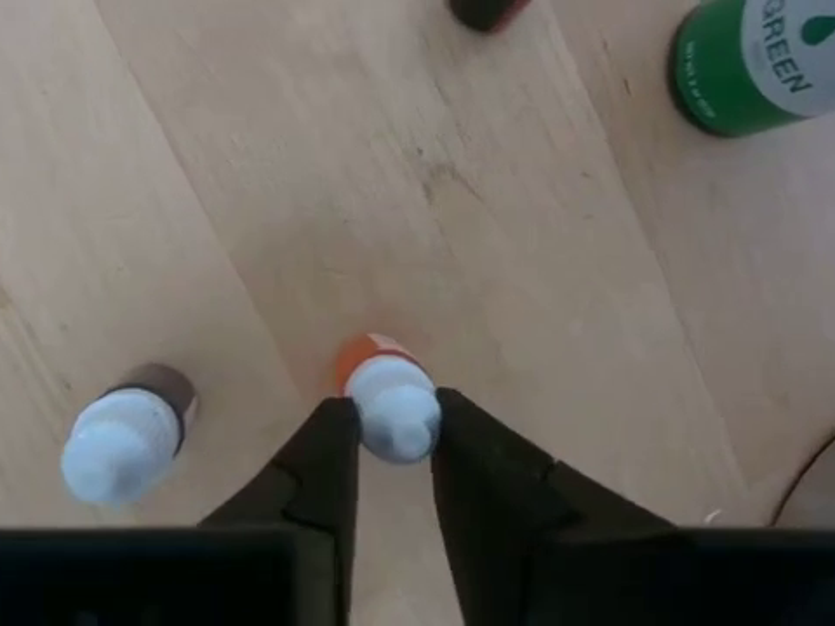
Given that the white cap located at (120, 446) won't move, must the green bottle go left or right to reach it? Left.
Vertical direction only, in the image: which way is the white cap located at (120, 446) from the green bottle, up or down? Down.
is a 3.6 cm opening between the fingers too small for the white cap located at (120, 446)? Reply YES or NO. NO.
